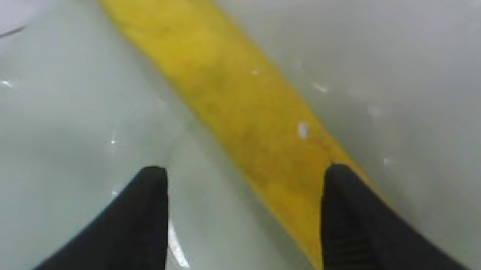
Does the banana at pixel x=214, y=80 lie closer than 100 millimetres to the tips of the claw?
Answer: Yes
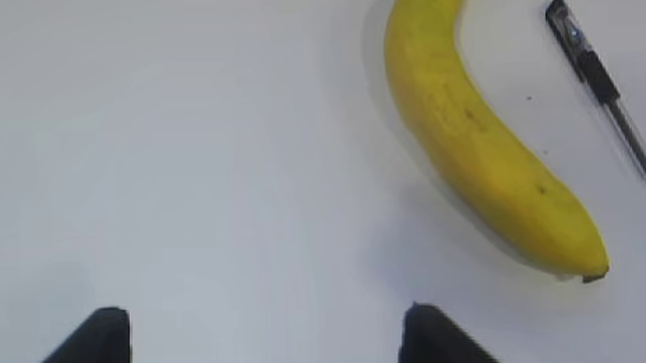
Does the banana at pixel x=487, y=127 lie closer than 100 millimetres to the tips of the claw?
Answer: No
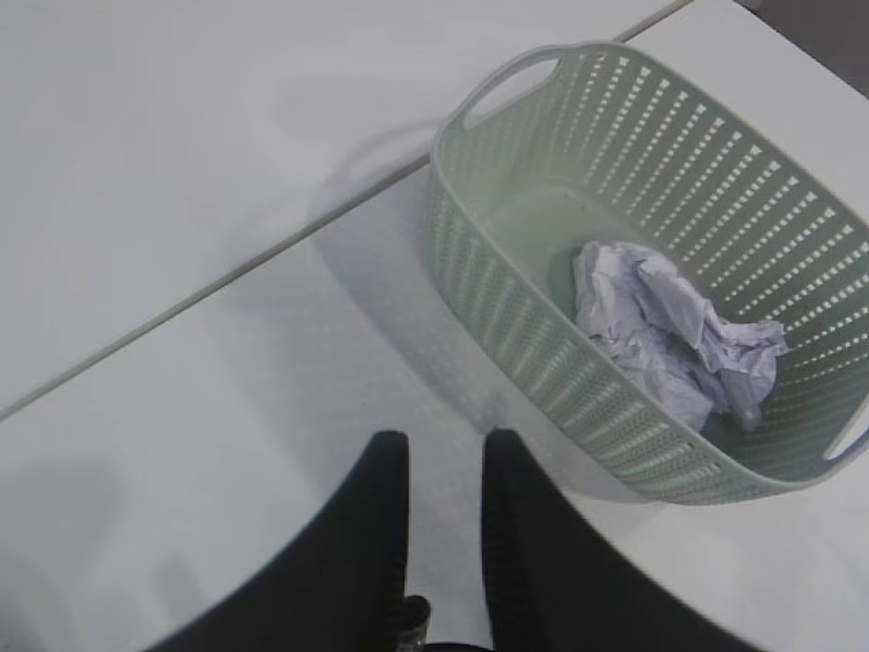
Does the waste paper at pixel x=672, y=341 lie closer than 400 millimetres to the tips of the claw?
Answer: Yes
